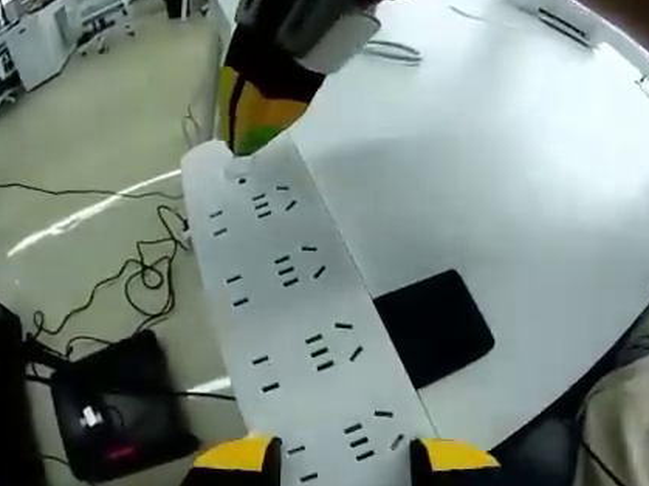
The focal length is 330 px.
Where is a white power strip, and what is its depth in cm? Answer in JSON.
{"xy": [315, 370], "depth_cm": 13.5}
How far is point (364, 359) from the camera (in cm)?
13.8
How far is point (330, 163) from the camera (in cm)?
20.2
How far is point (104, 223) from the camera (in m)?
1.006
